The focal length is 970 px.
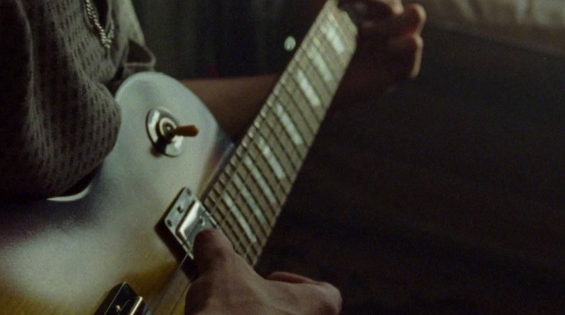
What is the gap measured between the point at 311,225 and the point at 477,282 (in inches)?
13.7

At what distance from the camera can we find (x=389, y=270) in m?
1.77

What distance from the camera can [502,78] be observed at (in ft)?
5.28

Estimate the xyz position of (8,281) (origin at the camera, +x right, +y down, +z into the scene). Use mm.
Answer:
(-179, 81, 634)

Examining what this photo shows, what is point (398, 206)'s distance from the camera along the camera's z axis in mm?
1811

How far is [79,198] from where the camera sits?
0.72m

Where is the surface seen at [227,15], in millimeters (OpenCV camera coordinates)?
(-111, -288, 1964)

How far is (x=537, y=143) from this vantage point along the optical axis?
1633 millimetres

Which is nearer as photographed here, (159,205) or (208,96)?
(159,205)

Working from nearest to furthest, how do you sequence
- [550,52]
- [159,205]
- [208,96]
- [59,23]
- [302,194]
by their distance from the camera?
[59,23], [159,205], [208,96], [550,52], [302,194]

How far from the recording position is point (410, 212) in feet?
5.92

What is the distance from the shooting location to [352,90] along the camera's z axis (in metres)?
1.21

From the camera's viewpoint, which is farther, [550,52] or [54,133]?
[550,52]

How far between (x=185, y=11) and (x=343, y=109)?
792 millimetres

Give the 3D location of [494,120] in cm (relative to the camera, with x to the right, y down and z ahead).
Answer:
(36, -6, 166)

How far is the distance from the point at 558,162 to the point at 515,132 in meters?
0.09

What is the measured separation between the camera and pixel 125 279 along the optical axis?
0.72 m

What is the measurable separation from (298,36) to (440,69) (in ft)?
0.85

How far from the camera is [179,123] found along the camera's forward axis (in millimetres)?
877

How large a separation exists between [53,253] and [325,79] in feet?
1.68

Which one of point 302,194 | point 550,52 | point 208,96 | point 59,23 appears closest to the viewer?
point 59,23

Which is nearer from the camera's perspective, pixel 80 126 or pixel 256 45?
pixel 80 126

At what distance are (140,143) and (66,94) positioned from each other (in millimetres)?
173
